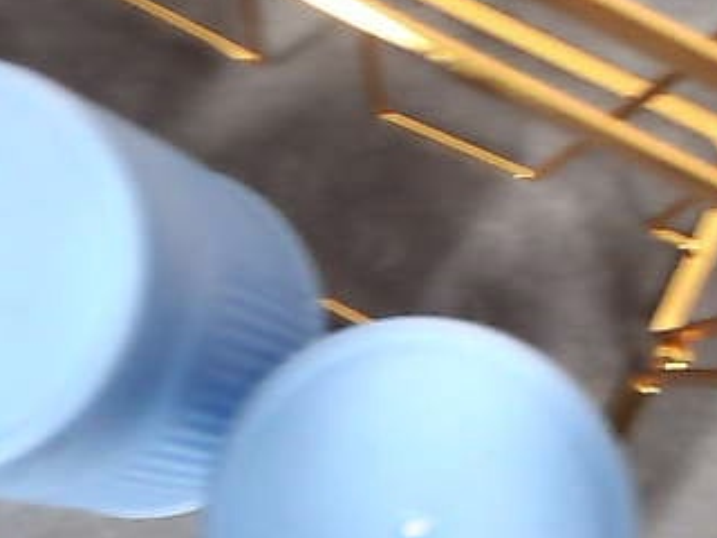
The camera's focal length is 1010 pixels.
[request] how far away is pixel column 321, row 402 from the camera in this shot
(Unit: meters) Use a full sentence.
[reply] The estimated depth of pixel column 321, row 402 from the camera is 0.131 meters.
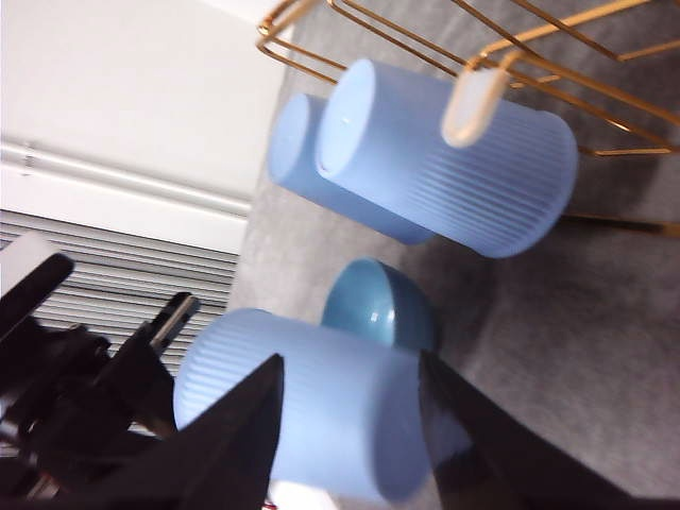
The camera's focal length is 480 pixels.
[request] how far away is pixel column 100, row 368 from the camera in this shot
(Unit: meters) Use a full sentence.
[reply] The estimated depth of pixel column 100, row 368 from the camera is 0.334 meters.
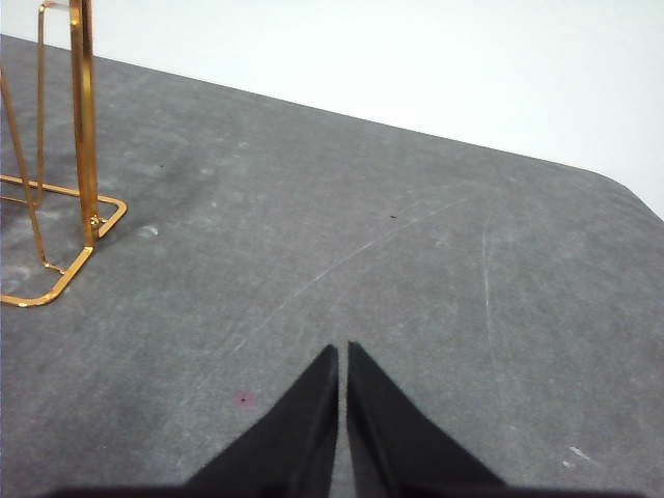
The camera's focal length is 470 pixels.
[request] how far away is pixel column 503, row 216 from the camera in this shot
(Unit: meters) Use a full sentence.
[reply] The estimated depth of pixel column 503, row 216 from the camera is 0.526 meters.
